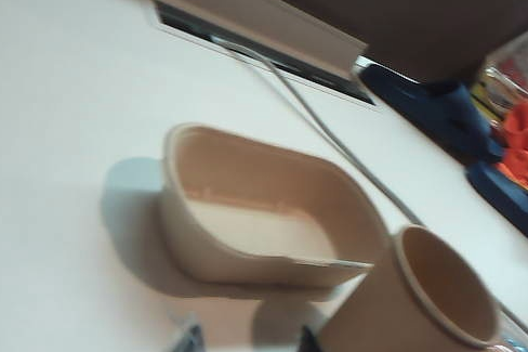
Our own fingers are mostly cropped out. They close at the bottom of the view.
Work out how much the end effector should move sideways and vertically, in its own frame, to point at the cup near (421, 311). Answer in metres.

right by 0.069 metres / down by 0.109 metres

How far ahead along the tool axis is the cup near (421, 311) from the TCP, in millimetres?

110 millimetres

